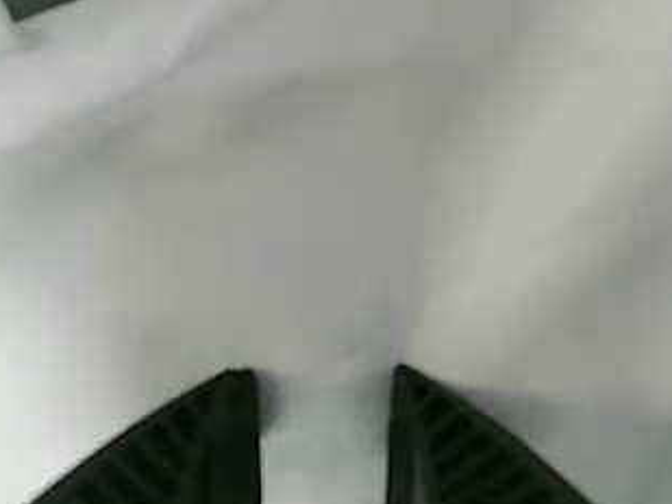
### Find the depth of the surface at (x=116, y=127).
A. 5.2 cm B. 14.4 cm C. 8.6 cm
B

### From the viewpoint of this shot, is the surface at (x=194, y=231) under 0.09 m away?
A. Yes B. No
B

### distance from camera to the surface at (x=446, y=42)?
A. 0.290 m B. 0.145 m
B

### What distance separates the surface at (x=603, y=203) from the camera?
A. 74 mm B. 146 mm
B

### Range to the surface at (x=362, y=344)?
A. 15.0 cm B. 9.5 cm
A

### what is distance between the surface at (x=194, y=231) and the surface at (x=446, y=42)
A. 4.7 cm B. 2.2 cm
A

